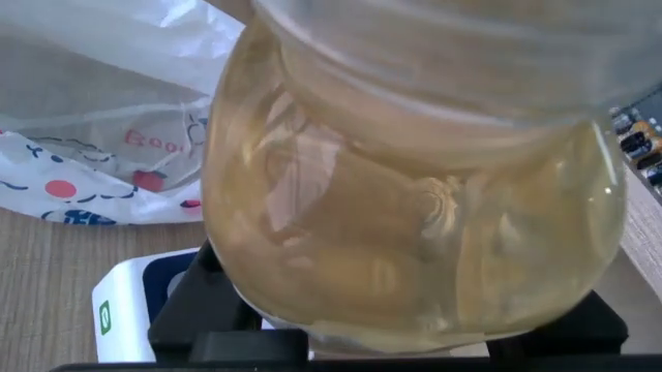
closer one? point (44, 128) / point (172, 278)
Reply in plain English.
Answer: Point (172, 278) is nearer.
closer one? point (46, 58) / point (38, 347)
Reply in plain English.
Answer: Point (38, 347) is nearer.
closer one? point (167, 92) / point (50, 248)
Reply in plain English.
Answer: Point (50, 248) is nearer.
